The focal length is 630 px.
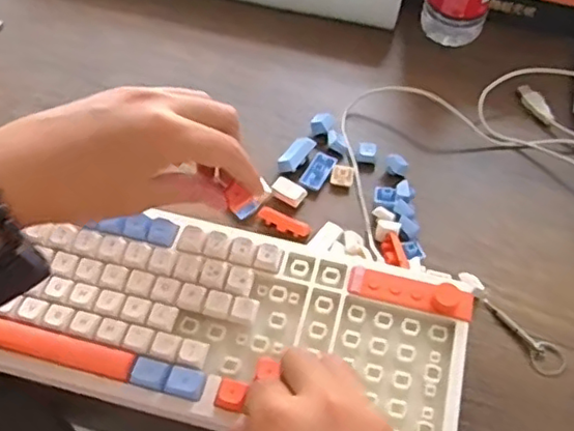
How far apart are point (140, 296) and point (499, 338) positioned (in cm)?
26.1

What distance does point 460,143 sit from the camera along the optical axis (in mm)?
589

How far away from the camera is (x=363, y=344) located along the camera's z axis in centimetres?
43.1

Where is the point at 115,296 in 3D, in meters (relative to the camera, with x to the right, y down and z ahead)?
(-0.119, 0.056, 0.439)

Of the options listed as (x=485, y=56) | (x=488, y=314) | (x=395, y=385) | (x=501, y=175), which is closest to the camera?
(x=395, y=385)

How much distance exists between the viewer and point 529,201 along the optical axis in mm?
550

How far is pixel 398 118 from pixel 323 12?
0.165m

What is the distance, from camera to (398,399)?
41.3 centimetres

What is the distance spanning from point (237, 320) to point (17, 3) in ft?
1.536

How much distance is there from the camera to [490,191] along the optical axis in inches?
21.97

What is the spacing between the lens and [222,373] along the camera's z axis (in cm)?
42.4

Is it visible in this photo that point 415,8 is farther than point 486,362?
Yes

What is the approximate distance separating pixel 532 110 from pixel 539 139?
3.7cm

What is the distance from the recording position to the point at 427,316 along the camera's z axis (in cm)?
44.0

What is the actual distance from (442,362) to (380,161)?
19.8cm

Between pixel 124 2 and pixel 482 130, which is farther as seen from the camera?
pixel 124 2

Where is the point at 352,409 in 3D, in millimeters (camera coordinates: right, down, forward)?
(32, 93, 304)

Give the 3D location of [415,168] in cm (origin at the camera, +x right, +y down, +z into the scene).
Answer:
(11.7, -4.3, 56.7)

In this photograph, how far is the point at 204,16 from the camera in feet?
2.273

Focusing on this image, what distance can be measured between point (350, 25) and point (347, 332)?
0.383m

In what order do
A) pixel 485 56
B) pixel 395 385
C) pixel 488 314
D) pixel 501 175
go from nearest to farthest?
pixel 395 385 → pixel 488 314 → pixel 501 175 → pixel 485 56

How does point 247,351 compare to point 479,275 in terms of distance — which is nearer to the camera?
point 247,351

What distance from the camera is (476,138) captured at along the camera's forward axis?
59.1 cm
